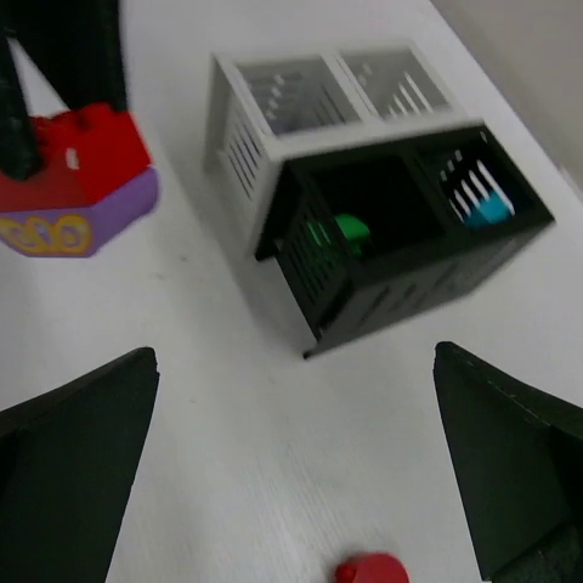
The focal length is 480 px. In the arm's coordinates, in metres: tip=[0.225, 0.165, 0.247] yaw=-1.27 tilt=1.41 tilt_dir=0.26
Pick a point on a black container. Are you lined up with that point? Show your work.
Black container: pixel (419, 188)
Going straight down, the gripper lands at: (216, 480)
Error right in the picture: about 0.112 m
Error up in the picture: about 0.180 m
Picture right, in the arm's axes = (cos(yaw), sin(yaw)) = (cos(-1.27), sin(-1.27)) = (0.296, -0.955)
Picture up, in the arm's axes = (-sin(yaw), cos(yaw)) = (0.955, 0.296)
Move = error right * picture right + error up * picture up = 0.112 * (0.296, -0.955) + 0.180 * (0.955, 0.296) = (0.205, -0.054) m
Target = tip + move = (0.225, 0.165) + (0.205, -0.054) = (0.430, 0.111) m
Length of the move = sqrt(0.205^2 + (-0.054)^2) = 0.212 m
Lined up (within 0.02 m)? 0.212 >= 0.02, so no
